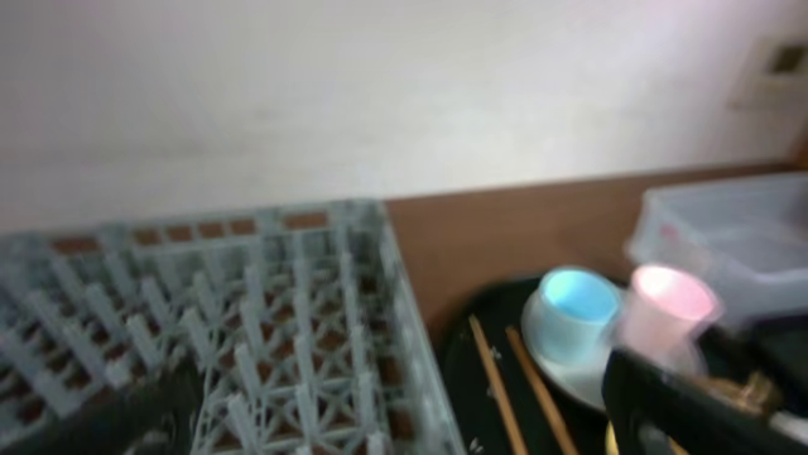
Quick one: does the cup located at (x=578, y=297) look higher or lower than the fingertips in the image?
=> Higher
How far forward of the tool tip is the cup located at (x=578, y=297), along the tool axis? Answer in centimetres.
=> 31.6 cm
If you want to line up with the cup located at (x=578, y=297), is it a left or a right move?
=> Right
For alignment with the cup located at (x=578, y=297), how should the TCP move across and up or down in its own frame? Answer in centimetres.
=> Right 19.9 cm, down 20.6 cm
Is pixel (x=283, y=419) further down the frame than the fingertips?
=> Yes
